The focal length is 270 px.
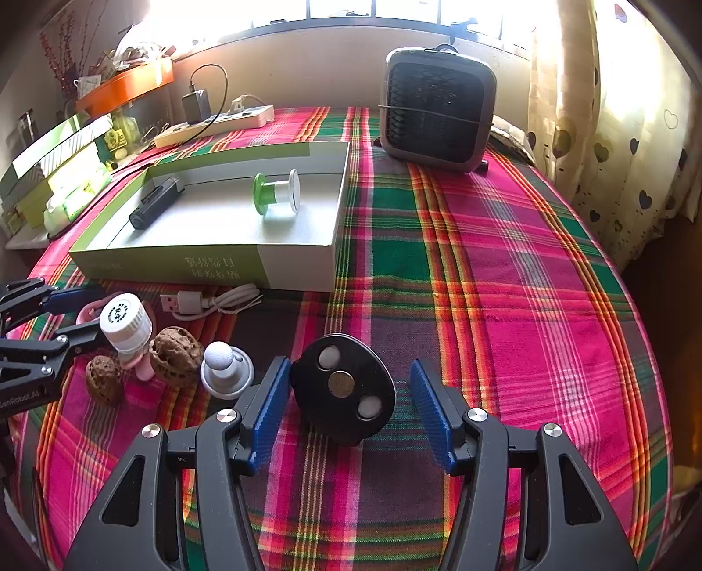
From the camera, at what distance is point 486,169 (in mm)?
265

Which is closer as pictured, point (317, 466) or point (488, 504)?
point (488, 504)

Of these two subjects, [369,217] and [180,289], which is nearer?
[180,289]

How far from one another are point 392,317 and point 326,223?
8.9 cm

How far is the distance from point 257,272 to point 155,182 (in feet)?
0.770

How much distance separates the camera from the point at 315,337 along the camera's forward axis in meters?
0.136

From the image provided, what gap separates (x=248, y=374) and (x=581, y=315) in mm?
216

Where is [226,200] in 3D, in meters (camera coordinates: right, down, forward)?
(-0.111, -0.085, 0.217)

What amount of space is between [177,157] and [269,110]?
183 millimetres

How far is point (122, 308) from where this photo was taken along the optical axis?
9.9cm

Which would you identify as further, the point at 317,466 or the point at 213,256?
the point at 213,256

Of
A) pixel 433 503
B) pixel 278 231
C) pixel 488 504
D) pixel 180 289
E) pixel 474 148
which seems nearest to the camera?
pixel 488 504

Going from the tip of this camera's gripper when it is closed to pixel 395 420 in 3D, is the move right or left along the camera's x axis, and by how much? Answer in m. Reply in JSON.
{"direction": "right", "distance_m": 0.019}

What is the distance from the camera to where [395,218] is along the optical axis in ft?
0.648

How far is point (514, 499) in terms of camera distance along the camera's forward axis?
0.258 ft

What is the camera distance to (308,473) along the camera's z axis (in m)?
0.095

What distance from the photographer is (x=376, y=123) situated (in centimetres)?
37.0

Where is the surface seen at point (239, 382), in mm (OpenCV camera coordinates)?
(-48, 39, 108)

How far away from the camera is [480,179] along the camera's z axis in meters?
0.253

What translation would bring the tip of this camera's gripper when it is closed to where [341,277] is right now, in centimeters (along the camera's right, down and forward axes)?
(-0.6, -4.7, 3.2)

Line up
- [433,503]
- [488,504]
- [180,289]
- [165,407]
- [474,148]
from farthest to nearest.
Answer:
1. [474,148]
2. [180,289]
3. [165,407]
4. [433,503]
5. [488,504]

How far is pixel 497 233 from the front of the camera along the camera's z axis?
0.191m

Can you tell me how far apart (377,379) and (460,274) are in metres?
0.097

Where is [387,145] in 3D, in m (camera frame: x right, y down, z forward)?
(0.041, -0.159, 0.256)

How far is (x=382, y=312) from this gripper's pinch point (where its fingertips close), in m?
0.036

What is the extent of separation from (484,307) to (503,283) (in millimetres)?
28

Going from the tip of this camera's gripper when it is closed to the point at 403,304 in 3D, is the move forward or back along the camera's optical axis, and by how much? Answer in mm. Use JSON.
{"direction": "forward", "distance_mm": 20}
